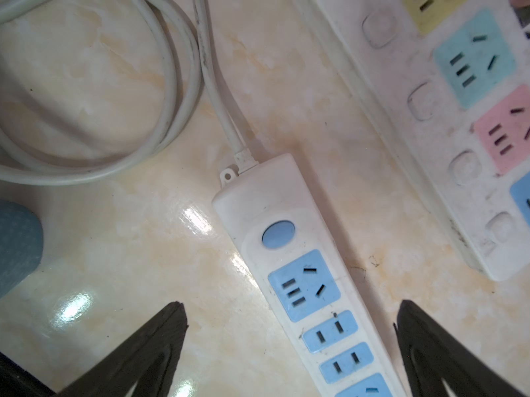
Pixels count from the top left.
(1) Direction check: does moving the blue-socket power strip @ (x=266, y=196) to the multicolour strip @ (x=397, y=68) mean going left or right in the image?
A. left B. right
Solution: B
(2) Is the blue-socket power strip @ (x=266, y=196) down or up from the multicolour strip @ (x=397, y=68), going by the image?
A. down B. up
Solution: A
